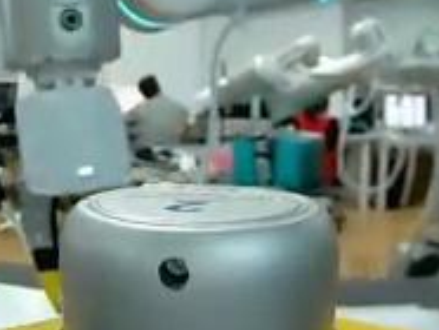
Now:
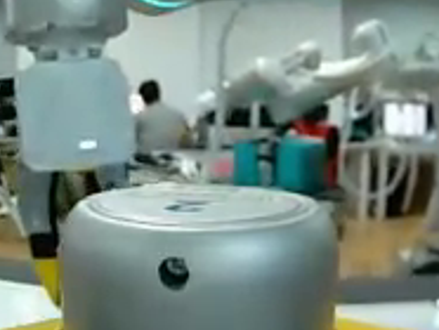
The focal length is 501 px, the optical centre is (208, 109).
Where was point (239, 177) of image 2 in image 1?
[238, 176]
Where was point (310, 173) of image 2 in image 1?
[308, 169]
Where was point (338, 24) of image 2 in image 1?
[338, 13]
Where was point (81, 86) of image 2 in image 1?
[77, 114]
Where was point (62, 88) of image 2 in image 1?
[59, 116]
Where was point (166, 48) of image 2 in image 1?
[167, 40]
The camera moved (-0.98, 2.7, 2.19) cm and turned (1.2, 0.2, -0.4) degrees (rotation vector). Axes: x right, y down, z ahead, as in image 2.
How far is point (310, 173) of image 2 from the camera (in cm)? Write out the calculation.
Same point in image 1: (308, 169)
Lens distortion: small
Without the rotation = (308, 169) rotated by (-1.2, -0.2, 0.4) degrees = (306, 180)
Parallax in y = 180 - 173 = 7 px, too small to triangulate
Depth by eye ≈ 151.0 cm
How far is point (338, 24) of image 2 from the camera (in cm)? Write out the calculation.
Same point in image 1: (338, 13)
Lens distortion: too large to triangulate
Depth by eye ≈ 485.4 cm
